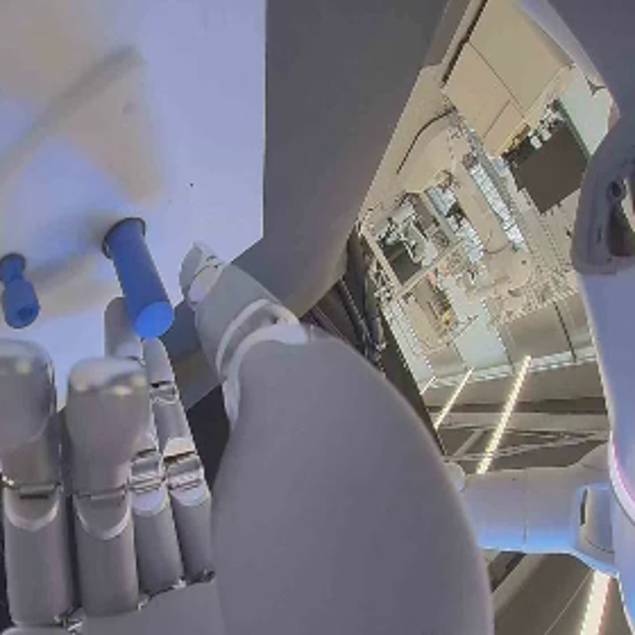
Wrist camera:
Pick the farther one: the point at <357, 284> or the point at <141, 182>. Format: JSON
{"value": "point at <357, 284>"}

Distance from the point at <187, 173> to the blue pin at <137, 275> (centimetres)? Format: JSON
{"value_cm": 5.0}

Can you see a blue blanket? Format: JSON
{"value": false}

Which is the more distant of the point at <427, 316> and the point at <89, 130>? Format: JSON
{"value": "point at <427, 316>"}

